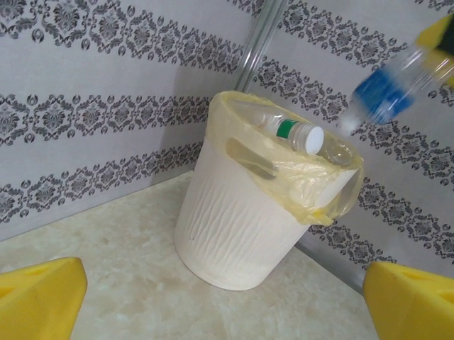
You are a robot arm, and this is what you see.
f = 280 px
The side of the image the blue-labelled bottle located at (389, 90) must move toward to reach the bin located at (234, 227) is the left.
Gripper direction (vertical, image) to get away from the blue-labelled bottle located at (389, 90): down.
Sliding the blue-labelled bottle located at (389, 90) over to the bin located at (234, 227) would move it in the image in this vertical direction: down.
